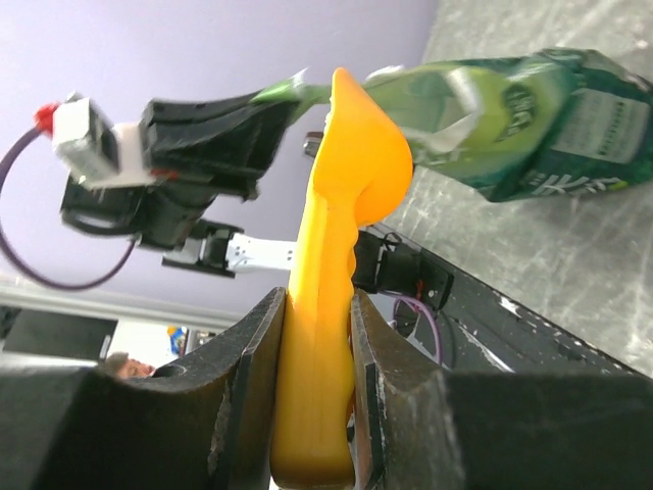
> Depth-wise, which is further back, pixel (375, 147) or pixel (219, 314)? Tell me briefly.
pixel (219, 314)
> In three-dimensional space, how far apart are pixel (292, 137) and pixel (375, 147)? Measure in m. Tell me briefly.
Roughly 0.694 m.
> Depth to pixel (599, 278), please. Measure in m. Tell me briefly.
Somewhere near 0.337 m.
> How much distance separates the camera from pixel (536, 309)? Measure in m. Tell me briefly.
Around 0.398 m.
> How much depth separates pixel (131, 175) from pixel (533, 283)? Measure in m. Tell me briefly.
About 0.096 m.
